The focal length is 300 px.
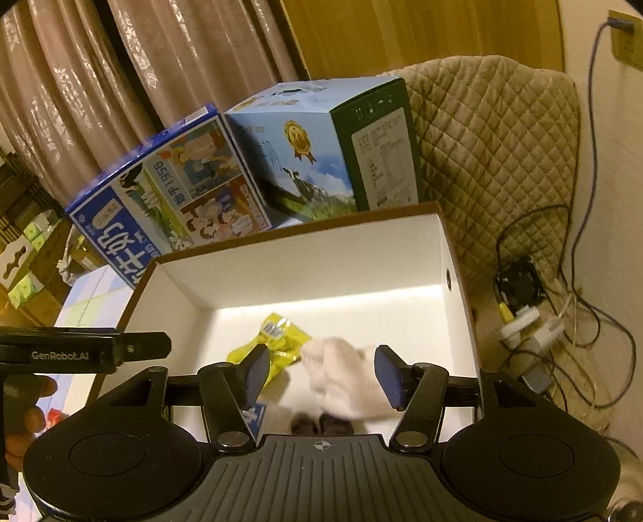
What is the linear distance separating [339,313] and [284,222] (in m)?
0.23

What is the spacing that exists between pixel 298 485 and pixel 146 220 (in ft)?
1.54

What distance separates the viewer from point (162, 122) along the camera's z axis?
4.093 feet

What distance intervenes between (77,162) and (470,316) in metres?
1.95

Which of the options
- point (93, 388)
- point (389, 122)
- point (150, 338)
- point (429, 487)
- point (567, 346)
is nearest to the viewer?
point (429, 487)

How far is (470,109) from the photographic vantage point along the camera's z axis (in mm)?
412

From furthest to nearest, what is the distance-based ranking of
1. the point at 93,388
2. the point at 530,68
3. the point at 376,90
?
the point at 530,68
the point at 376,90
the point at 93,388

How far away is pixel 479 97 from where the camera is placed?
40.0 cm

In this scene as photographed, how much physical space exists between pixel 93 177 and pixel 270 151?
1.59 meters

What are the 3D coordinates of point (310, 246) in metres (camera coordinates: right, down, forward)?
(-0.011, -0.015, 0.312)

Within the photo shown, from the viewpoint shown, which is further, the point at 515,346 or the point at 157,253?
the point at 515,346

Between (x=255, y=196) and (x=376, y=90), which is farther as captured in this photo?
(x=255, y=196)

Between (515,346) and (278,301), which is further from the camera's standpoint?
(515,346)

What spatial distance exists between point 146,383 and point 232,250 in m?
0.26

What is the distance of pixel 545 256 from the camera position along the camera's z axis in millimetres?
578

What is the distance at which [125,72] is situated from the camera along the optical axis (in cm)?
102.7

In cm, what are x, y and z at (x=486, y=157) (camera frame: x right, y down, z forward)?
(29.0, -18.6, 46.2)

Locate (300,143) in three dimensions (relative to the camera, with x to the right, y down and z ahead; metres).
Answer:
(-0.025, -0.141, 0.347)

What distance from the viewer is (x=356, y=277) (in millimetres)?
341

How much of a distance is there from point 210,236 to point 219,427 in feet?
1.50

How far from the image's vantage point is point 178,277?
37.4 cm

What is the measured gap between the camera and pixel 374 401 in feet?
0.78

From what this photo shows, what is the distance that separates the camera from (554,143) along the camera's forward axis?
0.42 m
